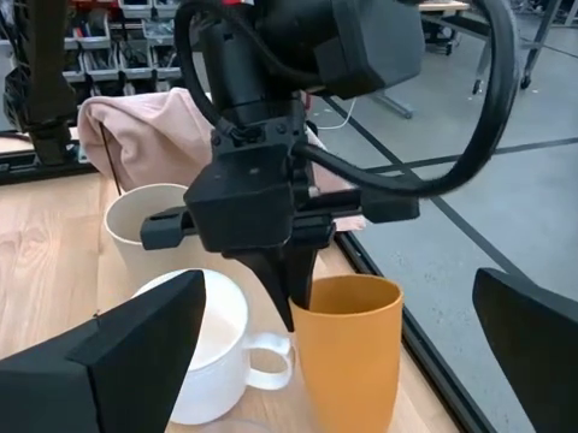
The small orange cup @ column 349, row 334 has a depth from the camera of 0.238 m.
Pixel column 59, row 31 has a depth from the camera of 0.464 m.
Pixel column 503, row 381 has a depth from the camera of 1.273 m.
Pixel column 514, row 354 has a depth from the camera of 0.086 m.
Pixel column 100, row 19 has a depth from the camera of 1.869 m.
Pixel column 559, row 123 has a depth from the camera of 2.864 m.
